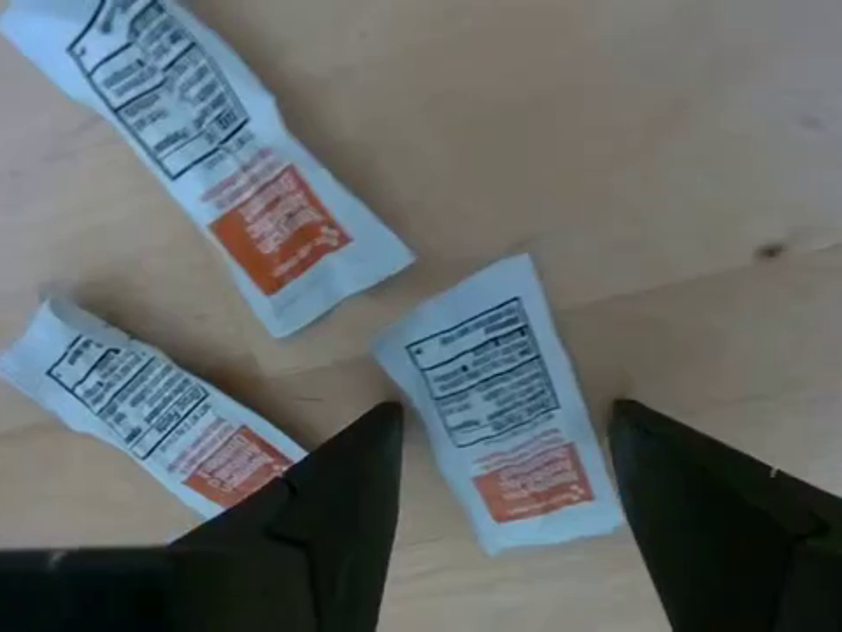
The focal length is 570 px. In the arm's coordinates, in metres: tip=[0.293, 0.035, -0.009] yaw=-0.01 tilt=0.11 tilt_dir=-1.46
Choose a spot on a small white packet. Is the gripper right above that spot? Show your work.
Small white packet: pixel (95, 376)
Spot straight below the gripper: (501, 420)
Offset right in the image ≈ -0.075 m
Offset up in the image ≈ 0.012 m
Image right, in the arm's axes = (cos(yaw), sin(yaw)) = (cos(-0.01), sin(-0.01)) = (1.000, -0.010)
Image up, in the arm's axes = (-sin(yaw), cos(yaw)) = (0.010, 1.000)
Move = offset right * image right + offset up * image up = -0.075 * (1.000, -0.010) + 0.012 * (0.010, 1.000) = (-0.075, 0.013) m
Goal = tip + move = (0.293, 0.035) + (-0.075, 0.013) = (0.218, 0.048) m
Length of the move = sqrt((-0.075)^2 + 0.013^2) = 0.076 m
Lined up (within 0.02 m)? 0.076 >= 0.02, so no
